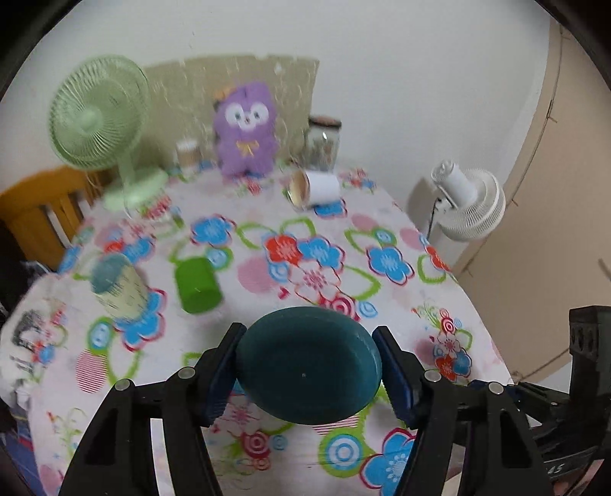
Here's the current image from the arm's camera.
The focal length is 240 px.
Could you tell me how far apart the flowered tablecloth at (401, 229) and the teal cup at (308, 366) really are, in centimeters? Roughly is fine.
About 40cm, straight-line.
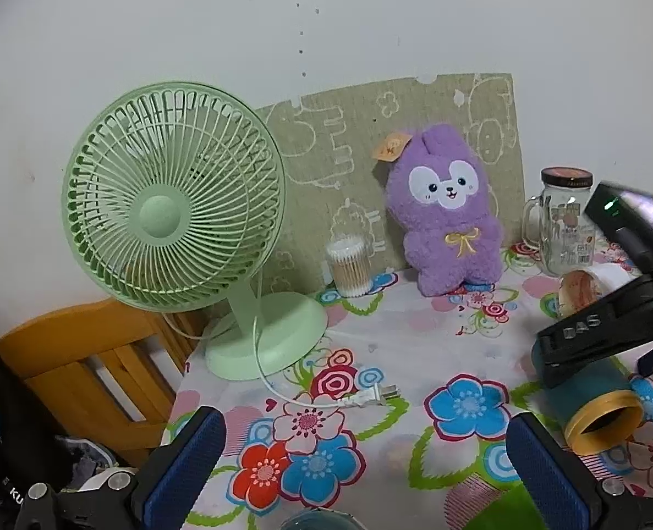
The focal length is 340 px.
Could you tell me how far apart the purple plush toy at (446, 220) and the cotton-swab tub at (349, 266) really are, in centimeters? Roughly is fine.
About 14cm, straight-line.
